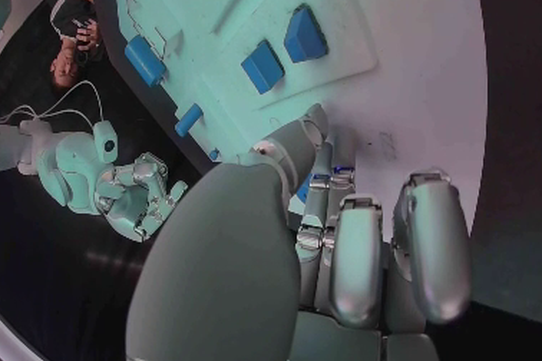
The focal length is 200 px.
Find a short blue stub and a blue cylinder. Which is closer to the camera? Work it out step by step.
Short blue stub: pixel (263, 68), depth ≈ 11.2 cm
Blue cylinder: pixel (138, 52), depth ≈ 19.9 cm
Depths: 11.2 < 19.9
Closer to the camera: short blue stub
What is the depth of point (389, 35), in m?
0.070
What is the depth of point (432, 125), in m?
0.085
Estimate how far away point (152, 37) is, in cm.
16.0
